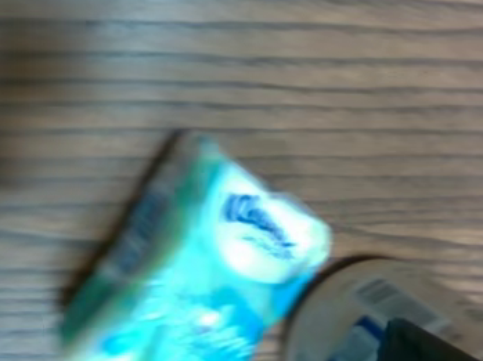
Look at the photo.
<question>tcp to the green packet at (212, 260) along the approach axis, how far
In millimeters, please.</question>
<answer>approximately 26 millimeters</answer>
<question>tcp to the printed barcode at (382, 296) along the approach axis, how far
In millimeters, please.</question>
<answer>approximately 48 millimeters</answer>
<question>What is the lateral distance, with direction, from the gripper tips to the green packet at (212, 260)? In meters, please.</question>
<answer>0.010 meters to the right</answer>
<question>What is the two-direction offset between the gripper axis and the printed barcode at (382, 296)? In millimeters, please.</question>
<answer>71 millimeters to the right / 30 millimeters down</answer>
